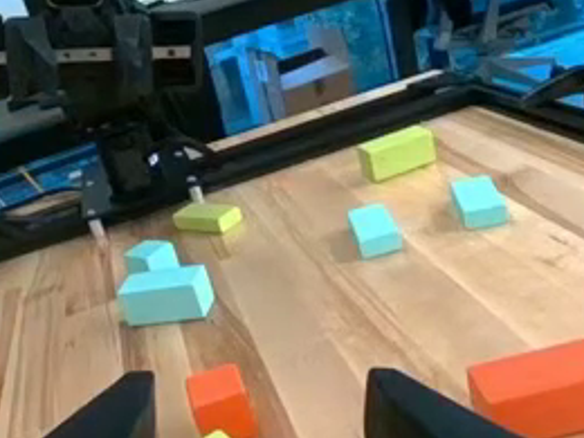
Is point (77, 61) further away from the camera than point (322, 32)?
(A) No
(B) Yes
-> (A)
am i right that point (84, 196) is further from camera than point (50, 306)
(A) No
(B) Yes
-> (B)
Say whether point (569, 149) is located less than 0.37 meters from the camera that shot this.
(A) No
(B) Yes
-> (A)
What's the camera's distance to point (104, 221)?
(A) 0.74 meters
(B) 1.47 meters
-> (A)
Please tell me the depth of point (86, 261) as seen from the camera.
(A) 0.31 meters
(B) 1.48 meters
(C) 0.67 meters
(D) 0.14 meters
-> (C)
Can you measure point (322, 32) to point (569, 149)?
(A) 14.34 meters
(B) 3.00 meters
(C) 6.56 meters
-> (B)
